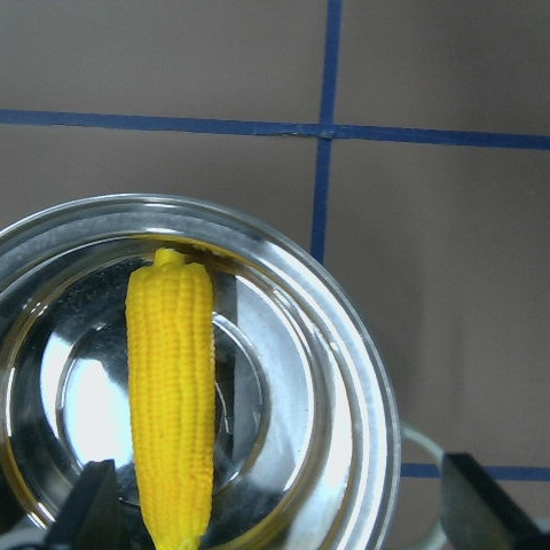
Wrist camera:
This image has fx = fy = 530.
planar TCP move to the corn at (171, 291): 4.7 centimeters to the left; 3.7 centimeters up
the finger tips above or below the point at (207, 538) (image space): above
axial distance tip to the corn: 12.2 centimeters
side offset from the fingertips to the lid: 14.7 centimeters to the left
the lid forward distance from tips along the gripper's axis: 14.6 centimeters
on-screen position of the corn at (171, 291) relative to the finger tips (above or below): above
